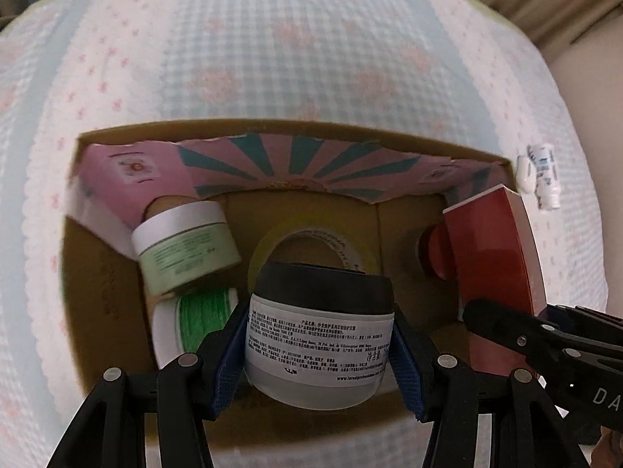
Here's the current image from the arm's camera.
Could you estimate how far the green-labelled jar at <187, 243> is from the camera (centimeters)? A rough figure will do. 14 centimeters.
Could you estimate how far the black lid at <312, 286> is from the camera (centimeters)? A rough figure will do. 8 centimeters.
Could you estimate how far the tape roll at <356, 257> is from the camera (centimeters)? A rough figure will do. 20 centimeters.
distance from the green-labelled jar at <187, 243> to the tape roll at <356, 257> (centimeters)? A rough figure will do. 12 centimeters.
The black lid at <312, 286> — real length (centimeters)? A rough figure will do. 5 centimeters.
